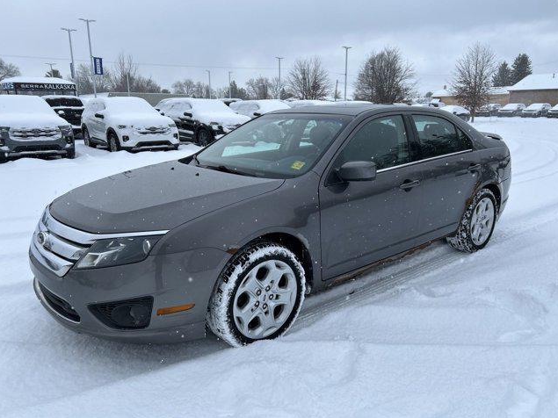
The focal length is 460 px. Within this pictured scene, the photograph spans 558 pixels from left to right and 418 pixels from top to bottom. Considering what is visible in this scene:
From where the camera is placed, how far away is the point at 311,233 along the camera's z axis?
121 inches

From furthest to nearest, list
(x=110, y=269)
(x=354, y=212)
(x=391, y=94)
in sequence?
(x=391, y=94)
(x=354, y=212)
(x=110, y=269)

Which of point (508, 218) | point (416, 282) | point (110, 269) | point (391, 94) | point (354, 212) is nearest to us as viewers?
point (110, 269)

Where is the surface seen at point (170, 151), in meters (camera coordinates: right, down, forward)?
(-2.80, -1.49, 11.82)

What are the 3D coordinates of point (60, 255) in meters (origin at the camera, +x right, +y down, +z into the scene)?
(-1.26, 0.27, 2.64)

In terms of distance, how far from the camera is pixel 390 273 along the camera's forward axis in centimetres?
411

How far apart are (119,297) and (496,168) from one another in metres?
3.98

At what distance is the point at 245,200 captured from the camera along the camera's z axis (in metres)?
2.82

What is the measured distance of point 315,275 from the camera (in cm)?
318

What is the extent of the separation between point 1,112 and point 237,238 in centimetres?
1024

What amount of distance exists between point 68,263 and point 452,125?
11.8 ft

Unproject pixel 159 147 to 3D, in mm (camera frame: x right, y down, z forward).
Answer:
(-3077, -1595, 11761)

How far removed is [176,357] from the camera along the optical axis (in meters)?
2.87

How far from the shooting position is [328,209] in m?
3.15

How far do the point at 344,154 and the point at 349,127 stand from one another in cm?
26

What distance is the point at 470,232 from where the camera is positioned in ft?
14.8

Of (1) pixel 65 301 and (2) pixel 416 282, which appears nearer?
(1) pixel 65 301

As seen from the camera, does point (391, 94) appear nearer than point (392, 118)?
No

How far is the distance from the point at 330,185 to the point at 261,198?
57cm

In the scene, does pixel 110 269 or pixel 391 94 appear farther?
pixel 391 94

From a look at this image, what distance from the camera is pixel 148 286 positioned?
2.48m

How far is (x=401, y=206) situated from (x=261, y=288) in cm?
145

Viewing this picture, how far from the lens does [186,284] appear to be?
8.36 feet
